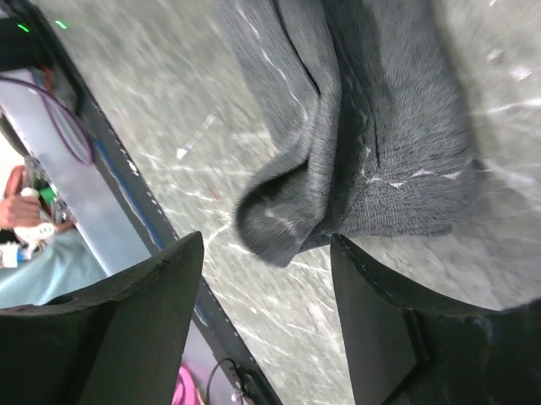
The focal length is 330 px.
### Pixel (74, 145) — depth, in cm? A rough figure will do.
About 52 cm.

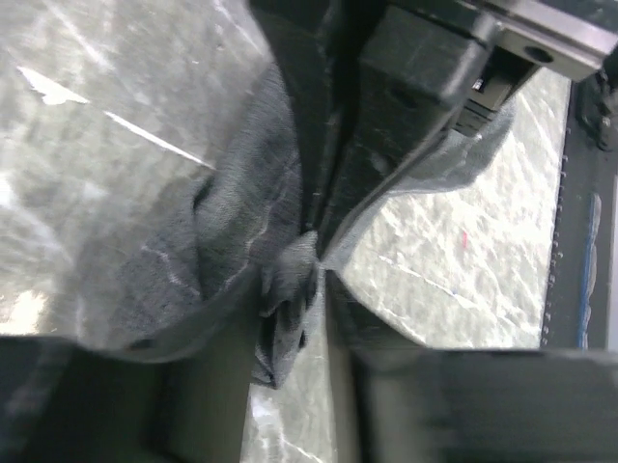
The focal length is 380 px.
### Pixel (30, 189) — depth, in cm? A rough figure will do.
About 16 cm.

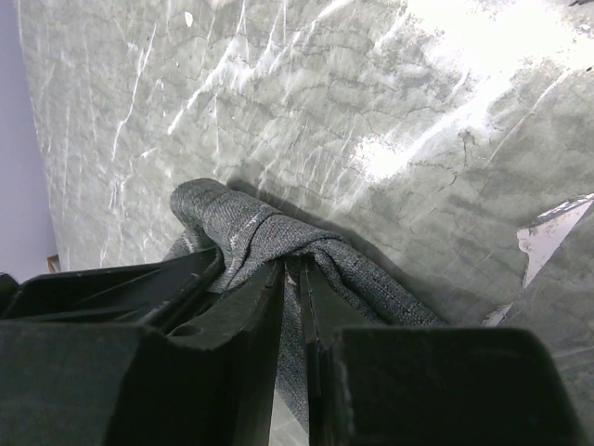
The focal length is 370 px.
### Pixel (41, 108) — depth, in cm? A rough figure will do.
About 40 cm.

